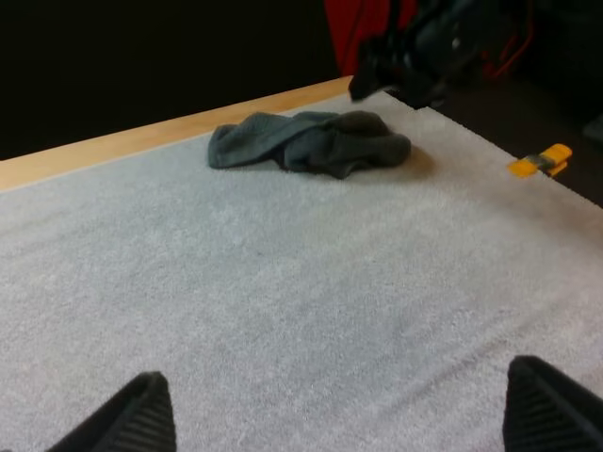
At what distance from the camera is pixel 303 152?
0.631 metres

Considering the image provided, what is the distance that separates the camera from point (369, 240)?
0.546 meters

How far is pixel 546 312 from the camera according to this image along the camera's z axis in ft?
1.647

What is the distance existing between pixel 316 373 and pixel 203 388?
0.081 meters

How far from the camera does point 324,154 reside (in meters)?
0.633

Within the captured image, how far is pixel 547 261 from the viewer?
0.556 m

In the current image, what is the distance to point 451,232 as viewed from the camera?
57.4 centimetres

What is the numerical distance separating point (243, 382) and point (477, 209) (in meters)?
0.327

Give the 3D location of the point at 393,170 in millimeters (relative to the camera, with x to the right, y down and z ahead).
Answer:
(90, -72, 641)

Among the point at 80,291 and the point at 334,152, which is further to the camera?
the point at 334,152

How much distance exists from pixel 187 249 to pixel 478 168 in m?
0.355

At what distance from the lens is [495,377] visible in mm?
440

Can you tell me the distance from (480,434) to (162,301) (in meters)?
0.256

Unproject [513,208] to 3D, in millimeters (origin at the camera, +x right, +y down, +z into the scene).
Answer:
(215, -29, 619)

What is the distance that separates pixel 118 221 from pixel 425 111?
1.404 feet

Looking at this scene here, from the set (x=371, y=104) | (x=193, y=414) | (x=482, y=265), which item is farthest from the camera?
(x=371, y=104)

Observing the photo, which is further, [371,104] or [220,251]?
[371,104]

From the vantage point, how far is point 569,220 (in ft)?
2.025

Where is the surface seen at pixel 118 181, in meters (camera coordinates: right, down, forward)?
(-0.191, -0.053, 0.568)

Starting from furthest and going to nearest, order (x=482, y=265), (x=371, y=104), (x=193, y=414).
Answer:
(x=371, y=104) → (x=482, y=265) → (x=193, y=414)

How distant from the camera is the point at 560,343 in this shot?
1.558 ft

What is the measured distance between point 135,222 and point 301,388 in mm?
227
